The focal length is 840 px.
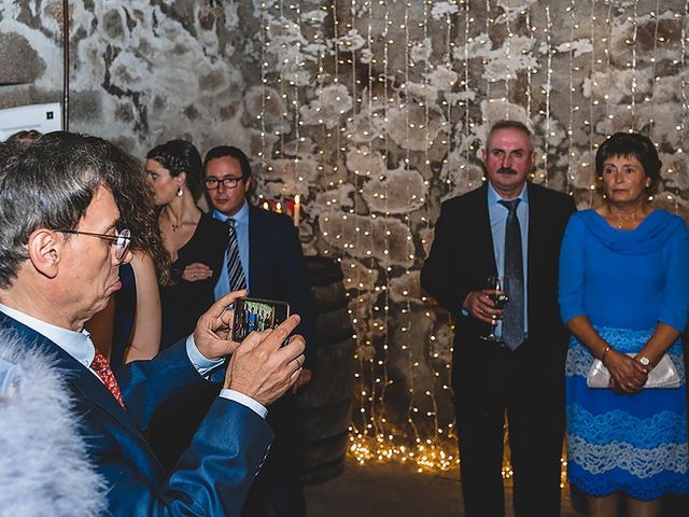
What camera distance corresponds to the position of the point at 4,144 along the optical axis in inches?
58.9

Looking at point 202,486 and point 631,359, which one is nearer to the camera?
point 202,486

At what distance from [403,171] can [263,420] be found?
324 cm

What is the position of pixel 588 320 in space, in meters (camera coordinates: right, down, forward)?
(0.95, 0.24, 3.27)

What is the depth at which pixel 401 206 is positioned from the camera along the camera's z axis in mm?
4617

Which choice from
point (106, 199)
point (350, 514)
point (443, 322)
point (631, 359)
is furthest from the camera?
point (443, 322)

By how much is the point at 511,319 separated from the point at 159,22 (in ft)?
7.77

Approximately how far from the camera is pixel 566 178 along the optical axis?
13.9 ft

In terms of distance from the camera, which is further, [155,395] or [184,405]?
[184,405]

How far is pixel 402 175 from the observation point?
4605 mm

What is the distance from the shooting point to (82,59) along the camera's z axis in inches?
149

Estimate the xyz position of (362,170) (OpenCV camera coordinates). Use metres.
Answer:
(0.10, -0.49, 4.71)

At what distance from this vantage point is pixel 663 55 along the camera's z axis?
13.1ft

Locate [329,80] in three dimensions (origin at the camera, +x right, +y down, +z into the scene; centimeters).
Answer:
(-8, -101, 473)

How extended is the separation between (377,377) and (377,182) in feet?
3.60

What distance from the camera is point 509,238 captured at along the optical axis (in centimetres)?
347

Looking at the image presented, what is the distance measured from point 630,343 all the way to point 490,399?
1.99 ft

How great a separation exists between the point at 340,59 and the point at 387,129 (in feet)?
1.59

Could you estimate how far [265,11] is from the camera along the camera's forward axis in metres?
4.84

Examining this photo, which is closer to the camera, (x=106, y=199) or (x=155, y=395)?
(x=106, y=199)

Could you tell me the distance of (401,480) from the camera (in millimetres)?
4316

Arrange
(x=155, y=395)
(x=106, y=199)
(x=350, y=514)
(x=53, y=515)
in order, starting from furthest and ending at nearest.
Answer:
1. (x=350, y=514)
2. (x=155, y=395)
3. (x=106, y=199)
4. (x=53, y=515)

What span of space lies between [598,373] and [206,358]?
1.88 meters
